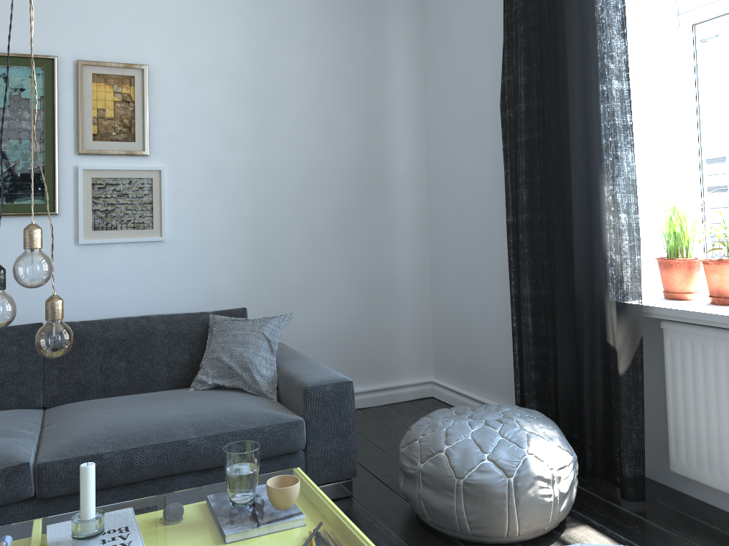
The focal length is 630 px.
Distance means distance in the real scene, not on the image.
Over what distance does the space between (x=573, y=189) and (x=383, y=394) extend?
6.27ft

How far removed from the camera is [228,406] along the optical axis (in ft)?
8.83

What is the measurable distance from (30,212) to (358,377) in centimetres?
206

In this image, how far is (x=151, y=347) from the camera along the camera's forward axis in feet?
10.0

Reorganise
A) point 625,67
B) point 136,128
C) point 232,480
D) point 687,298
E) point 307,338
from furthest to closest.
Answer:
point 307,338 > point 136,128 > point 687,298 > point 625,67 > point 232,480

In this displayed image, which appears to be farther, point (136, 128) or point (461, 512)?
point (136, 128)

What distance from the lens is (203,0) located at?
345 cm

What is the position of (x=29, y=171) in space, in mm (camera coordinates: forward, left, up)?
(3157, 1690, 510)

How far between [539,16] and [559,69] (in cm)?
30

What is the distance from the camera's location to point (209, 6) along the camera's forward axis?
3468 millimetres

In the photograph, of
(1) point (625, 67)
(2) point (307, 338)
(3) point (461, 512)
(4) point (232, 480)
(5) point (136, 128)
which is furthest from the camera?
(2) point (307, 338)

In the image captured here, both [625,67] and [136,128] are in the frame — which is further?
[136,128]

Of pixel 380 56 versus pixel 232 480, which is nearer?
pixel 232 480

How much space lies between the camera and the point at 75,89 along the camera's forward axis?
3.21 m

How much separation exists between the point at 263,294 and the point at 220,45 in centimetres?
146

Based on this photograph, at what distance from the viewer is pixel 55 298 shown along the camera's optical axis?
1.37 m

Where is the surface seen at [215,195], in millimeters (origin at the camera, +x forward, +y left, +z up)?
(3557, 842, 439)

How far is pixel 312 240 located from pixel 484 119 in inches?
48.8

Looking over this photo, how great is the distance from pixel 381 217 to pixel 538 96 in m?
1.41

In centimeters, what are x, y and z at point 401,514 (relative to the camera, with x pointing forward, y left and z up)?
(258, -14, -93)

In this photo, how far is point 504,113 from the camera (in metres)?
3.14

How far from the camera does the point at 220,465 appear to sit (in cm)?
247

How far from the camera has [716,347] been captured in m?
2.38
